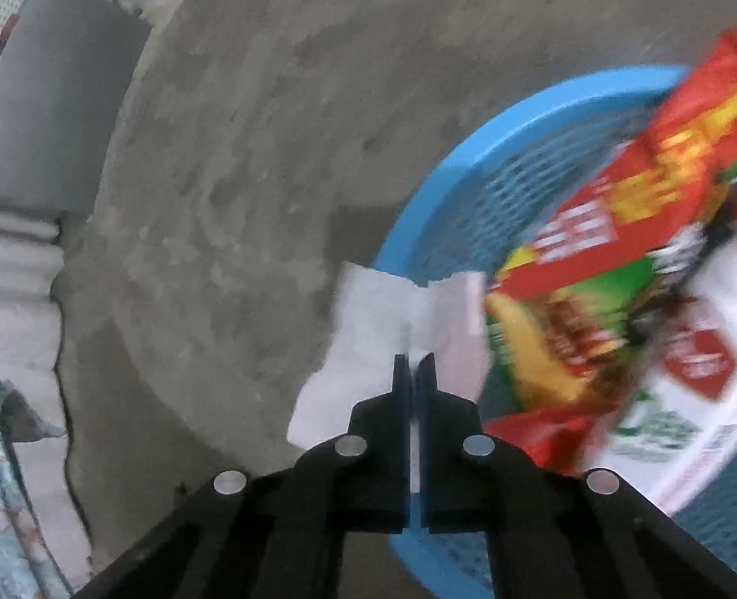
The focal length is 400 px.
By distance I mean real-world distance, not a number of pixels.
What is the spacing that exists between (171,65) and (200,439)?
73.1 centimetres

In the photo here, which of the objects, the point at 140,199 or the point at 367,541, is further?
the point at 140,199

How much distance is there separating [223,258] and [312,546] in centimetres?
50.6

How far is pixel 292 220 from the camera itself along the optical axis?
0.455m

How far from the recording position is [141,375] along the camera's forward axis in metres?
0.626

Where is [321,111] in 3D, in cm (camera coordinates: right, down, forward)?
(-6.2, -22.7, 44.1)

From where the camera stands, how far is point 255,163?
493 mm

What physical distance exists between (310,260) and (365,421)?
1.166ft

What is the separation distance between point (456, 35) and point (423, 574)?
0.466 m

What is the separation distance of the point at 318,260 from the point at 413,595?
0.413 meters

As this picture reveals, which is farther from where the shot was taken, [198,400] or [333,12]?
[198,400]

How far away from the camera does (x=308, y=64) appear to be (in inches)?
18.04

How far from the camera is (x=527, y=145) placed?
5.34 inches

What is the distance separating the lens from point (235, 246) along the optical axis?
504 mm

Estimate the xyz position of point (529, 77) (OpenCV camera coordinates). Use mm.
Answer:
(152, -216, 317)

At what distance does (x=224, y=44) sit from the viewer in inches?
22.32

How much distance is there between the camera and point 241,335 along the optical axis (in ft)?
1.616

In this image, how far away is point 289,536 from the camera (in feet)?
0.192

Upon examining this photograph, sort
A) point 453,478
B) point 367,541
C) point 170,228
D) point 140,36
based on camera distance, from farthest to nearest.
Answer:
point 140,36 > point 170,228 > point 367,541 > point 453,478

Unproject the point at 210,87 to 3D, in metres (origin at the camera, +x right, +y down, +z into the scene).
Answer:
(-0.282, -0.353, 0.568)

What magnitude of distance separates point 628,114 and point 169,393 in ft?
2.194

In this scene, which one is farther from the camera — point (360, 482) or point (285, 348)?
point (285, 348)

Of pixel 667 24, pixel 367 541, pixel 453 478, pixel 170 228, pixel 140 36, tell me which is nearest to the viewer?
pixel 453 478
